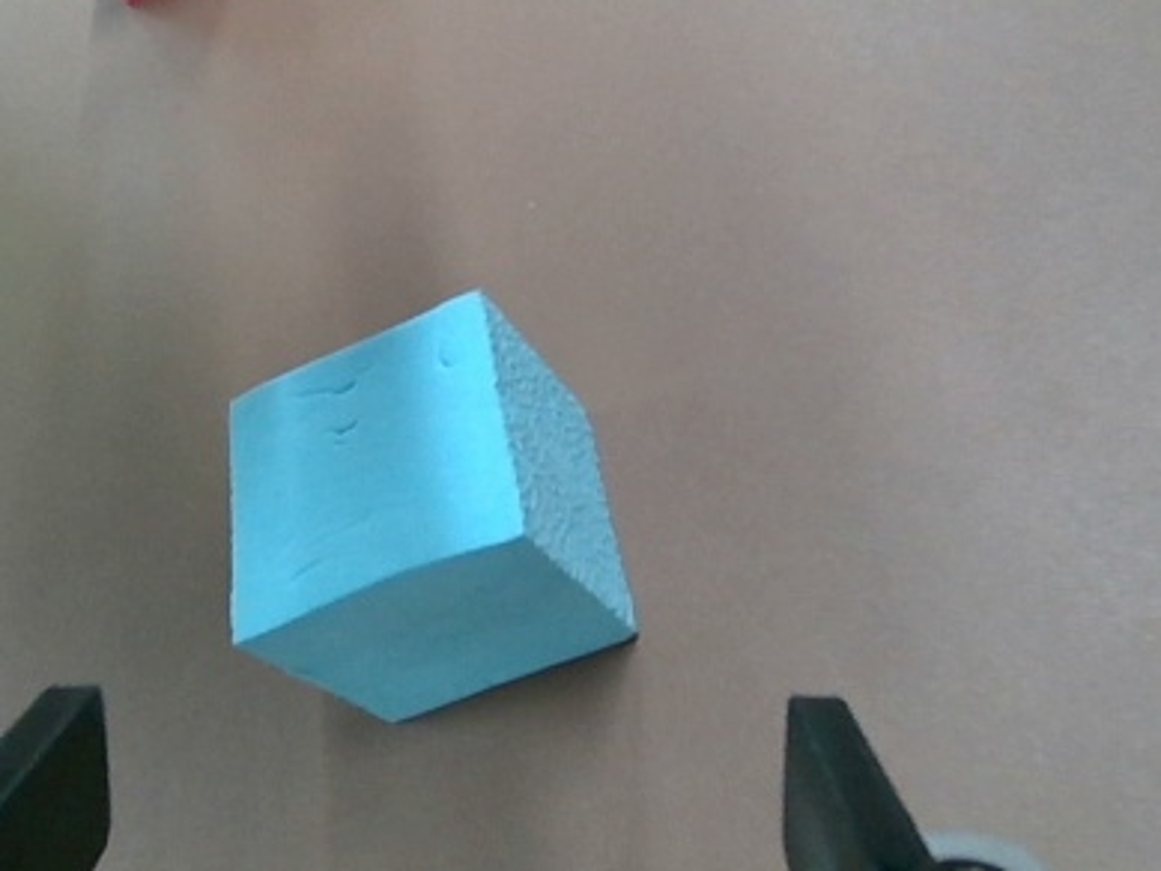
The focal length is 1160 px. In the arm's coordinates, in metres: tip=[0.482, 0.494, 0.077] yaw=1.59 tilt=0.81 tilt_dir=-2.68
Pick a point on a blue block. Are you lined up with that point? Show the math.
Blue block: pixel (422, 520)
Going straight down, the gripper lands at: (649, 815)
Gap right in the picture: about -0.020 m
Gap up in the picture: about 0.044 m
Picture right, in the arm's axes = (cos(yaw), sin(yaw)) = (cos(1.59), sin(1.59)) = (-0.019, 1.000)
Picture up, in the arm's axes = (-sin(yaw), cos(yaw)) = (-1.000, -0.019)
Move = gap right * picture right + gap up * picture up = -0.020 * (-0.019, 1.000) + 0.044 * (-1.000, -0.019) = (-0.044, -0.021) m
Goal = tip + move = (0.482, 0.494) + (-0.044, -0.021) = (0.438, 0.473) m
Distance to move = sqrt((-0.044)^2 + (-0.021)^2) = 0.049 m
Lined up (within 0.02 m)? 0.049 >= 0.02, so no
